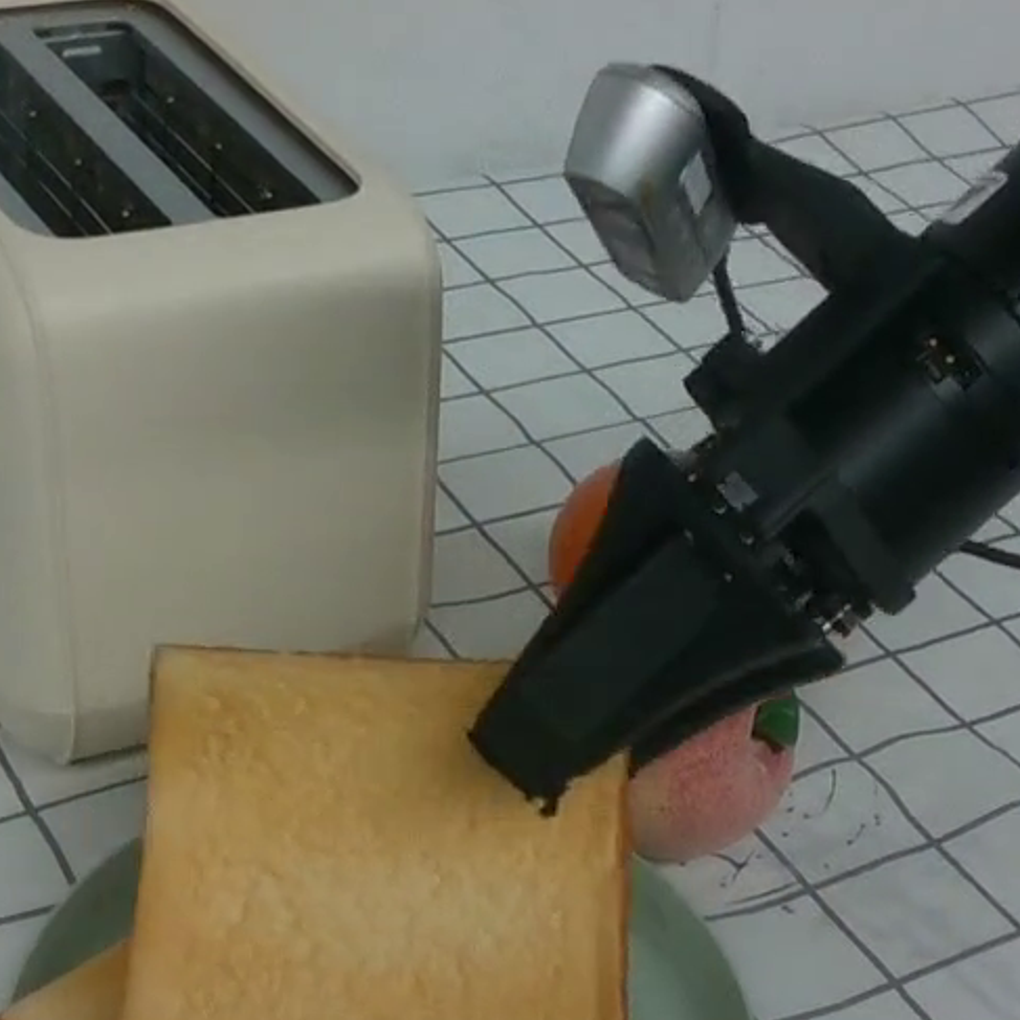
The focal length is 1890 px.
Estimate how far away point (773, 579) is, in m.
0.373
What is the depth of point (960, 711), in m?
0.659
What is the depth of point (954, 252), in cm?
37.9
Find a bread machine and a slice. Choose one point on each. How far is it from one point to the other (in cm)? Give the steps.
Bread machine: pixel (112, 271), depth ≈ 43.9 cm
Slice: pixel (382, 920), depth ≈ 41.8 cm
Difference in the image plane ≈ 16.2 cm
Depth difference = 43.9 - 41.8 = 2.1 cm
Total distance = sqrt(difference in the image plane^2 + depth difference^2) = sqrt(16.2^2 + 2.1^2) = 16.3 cm
